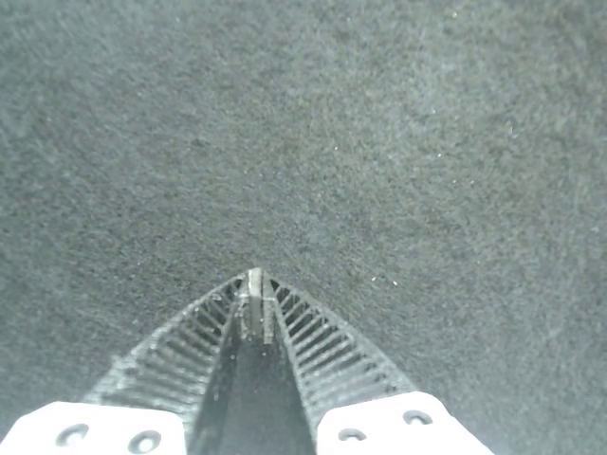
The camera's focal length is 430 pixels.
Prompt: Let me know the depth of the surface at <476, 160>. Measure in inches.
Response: It's about 5.1 inches away.

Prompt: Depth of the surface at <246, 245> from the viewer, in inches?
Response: Approximately 5.1 inches.

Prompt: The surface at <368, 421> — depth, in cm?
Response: Its depth is about 7.5 centimetres.

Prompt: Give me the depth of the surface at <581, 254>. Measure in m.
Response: That's 0.130 metres.

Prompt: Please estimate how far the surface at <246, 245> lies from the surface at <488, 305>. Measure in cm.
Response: Close to 7.5 centimetres.

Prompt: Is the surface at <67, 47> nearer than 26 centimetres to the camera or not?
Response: yes

